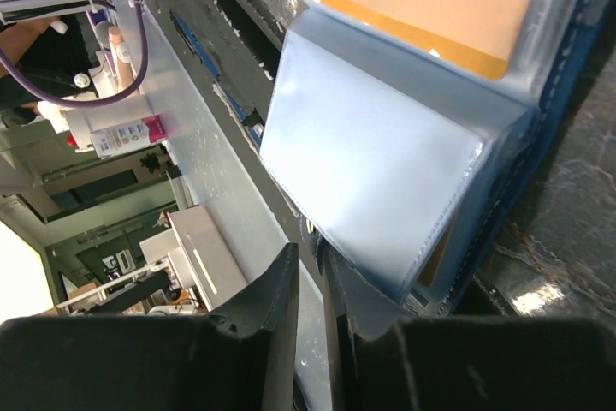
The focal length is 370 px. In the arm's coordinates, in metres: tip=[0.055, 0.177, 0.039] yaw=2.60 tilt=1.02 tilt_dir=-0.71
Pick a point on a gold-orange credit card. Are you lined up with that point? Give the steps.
Gold-orange credit card: pixel (465, 30)
Going straight down, the gripper lands at: (377, 218)
Gap right in the image ≈ 0.025 m
Gap up in the image ≈ 0.085 m
Image right, in the arm's axes = (cos(yaw), sin(yaw)) = (cos(2.60), sin(2.60)) = (-0.857, 0.516)
Image up, in the arm's axes = (-sin(yaw), cos(yaw)) = (-0.516, -0.857)
Move = gap right * image right + gap up * image up = 0.025 * (-0.857, 0.516) + 0.085 * (-0.516, -0.857) = (-0.065, -0.060) m
Target = tip + move = (0.055, 0.177) + (-0.065, -0.060) = (-0.010, 0.117) m
Distance to move = sqrt((-0.065)^2 + (-0.060)^2) = 0.088 m
Lined up (within 0.02 m)? 0.088 >= 0.02, so no
